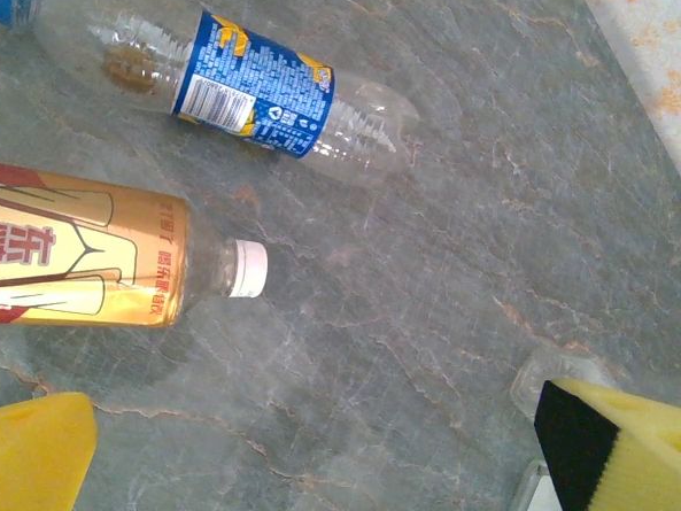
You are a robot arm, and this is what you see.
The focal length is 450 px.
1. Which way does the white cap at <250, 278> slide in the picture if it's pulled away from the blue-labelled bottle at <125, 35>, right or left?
right
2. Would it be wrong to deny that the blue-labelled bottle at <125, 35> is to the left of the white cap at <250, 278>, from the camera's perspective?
yes
